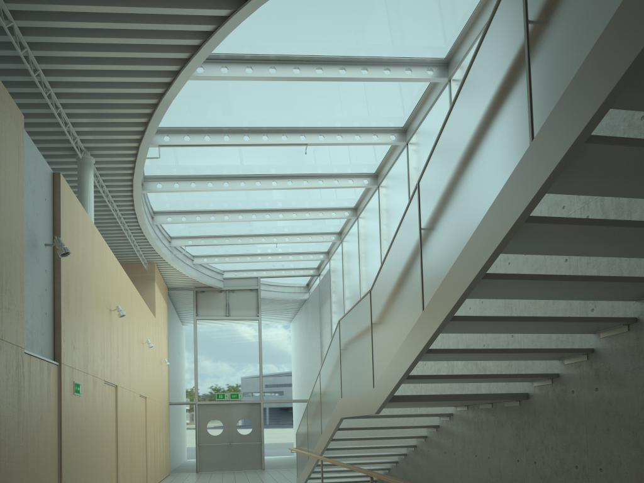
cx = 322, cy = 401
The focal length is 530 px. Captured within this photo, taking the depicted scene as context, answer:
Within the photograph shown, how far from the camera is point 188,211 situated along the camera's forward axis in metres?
11.5

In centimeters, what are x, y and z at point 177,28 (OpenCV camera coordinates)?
(-144, -372, 533)

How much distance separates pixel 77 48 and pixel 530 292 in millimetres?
5254

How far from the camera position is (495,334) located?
5991 millimetres

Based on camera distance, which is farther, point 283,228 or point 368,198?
point 283,228

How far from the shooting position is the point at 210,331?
16.5 metres

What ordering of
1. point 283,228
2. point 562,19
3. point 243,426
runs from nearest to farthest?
point 562,19 → point 283,228 → point 243,426

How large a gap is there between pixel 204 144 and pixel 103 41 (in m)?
2.86

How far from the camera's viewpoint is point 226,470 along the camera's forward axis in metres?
16.4

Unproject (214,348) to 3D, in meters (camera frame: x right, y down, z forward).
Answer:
(-3.32, -1.65, 16.53)

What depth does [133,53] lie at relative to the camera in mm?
5627

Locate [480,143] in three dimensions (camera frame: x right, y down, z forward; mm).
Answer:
(896, -1457, 3013)

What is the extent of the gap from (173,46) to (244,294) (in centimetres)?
1118

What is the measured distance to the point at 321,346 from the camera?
16.9m

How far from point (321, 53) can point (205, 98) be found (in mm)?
1764

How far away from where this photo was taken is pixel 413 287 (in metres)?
4.13

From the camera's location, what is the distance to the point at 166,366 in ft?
51.4

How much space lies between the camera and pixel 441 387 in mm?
7526

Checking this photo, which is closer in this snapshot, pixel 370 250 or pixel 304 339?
pixel 370 250

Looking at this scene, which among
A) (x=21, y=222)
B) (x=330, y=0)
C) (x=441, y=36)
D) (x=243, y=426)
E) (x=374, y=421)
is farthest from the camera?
(x=243, y=426)

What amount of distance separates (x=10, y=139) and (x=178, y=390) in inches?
478

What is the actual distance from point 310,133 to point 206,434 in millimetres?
10053

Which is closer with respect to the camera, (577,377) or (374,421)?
(577,377)
